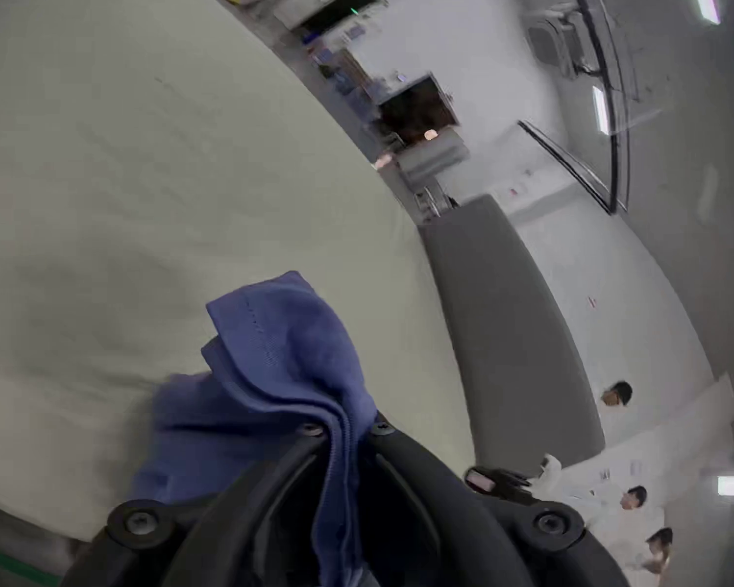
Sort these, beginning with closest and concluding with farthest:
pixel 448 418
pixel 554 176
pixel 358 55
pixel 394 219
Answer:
pixel 448 418 → pixel 394 219 → pixel 358 55 → pixel 554 176

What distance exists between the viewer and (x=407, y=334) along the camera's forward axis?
0.804 meters

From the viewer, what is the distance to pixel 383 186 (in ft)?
4.637

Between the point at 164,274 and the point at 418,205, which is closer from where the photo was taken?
the point at 164,274

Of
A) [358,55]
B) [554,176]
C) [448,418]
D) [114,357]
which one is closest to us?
[114,357]

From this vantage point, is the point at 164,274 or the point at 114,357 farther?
the point at 164,274

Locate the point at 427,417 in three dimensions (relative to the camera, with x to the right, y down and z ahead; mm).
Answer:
(166, 333, 699)

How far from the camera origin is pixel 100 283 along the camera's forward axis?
17.7 centimetres

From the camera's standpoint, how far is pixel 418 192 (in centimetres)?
674.8

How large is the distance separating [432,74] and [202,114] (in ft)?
23.910

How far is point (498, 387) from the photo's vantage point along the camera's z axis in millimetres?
989

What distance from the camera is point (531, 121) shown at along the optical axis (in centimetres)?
615.9

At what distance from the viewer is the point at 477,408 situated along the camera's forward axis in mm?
1001

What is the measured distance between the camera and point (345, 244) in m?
0.684

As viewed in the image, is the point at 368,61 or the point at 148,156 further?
the point at 368,61

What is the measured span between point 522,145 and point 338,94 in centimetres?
557.7

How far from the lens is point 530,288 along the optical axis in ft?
3.605

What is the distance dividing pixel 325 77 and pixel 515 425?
6.594 m

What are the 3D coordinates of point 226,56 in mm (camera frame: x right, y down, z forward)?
(-386, -685, 537)

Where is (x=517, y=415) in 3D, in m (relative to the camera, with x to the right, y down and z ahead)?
(0.572, 0.457, 0.898)

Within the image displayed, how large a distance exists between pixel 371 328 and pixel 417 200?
6563 millimetres

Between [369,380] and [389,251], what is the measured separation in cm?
55.2

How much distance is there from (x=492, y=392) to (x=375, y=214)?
2.734ft
